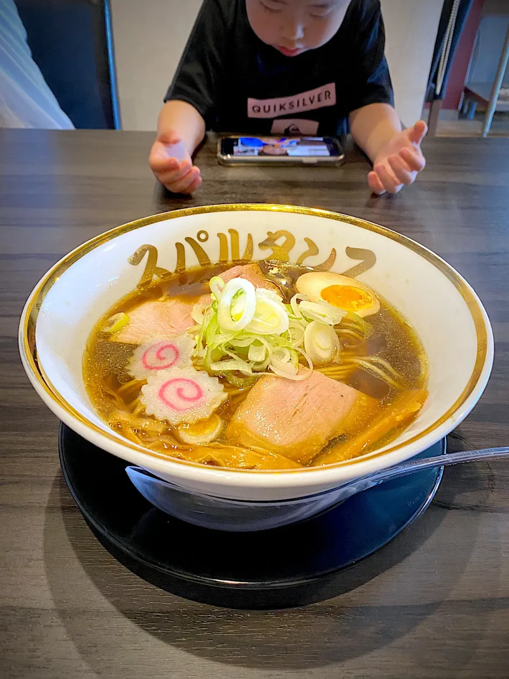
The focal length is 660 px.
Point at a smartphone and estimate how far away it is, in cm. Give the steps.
Pixel: (280, 150)
Opposite edges: (217, 149), (342, 150)
Apparent span = sqrt((342 - 217)^2 + (150 - 149)^2) = 125 px
True span ≈ 12.4 cm
Depth = focal length * true span / apparent span = 660 * 12.4 / 125 = 65.5 cm
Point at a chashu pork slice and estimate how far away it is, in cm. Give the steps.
Pixel: (299, 416)
Opposite edges: (229, 425), (379, 403)
Apparent span = sqrt((379 - 229)^2 + (425 - 403)^2) = 152 px
True span ≈ 7.9 cm
Depth = focal length * true span / apparent span = 660 * 7.9 / 152 = 34.3 cm
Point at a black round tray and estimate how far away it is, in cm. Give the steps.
Pixel: (240, 555)
Opposite edges: (85, 519), (411, 522)
Apparent span = sqrt((411 - 85)^2 + (522 - 519)^2) = 326 px
True span ≈ 14.7 cm
Depth = focal length * true span / apparent span = 660 * 14.7 / 326 = 29.8 cm
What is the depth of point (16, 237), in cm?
52.9
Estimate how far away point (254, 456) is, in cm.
32.0
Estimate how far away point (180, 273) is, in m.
0.441
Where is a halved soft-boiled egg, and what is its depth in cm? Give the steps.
Pixel: (339, 292)
Opposite edges: (297, 279), (379, 305)
Apparent span = sqrt((379 - 297)^2 + (305 - 279)^2) = 86 px
True span ≈ 5.5 cm
Depth = focal length * true span / apparent span = 660 * 5.5 / 86 = 42.2 cm
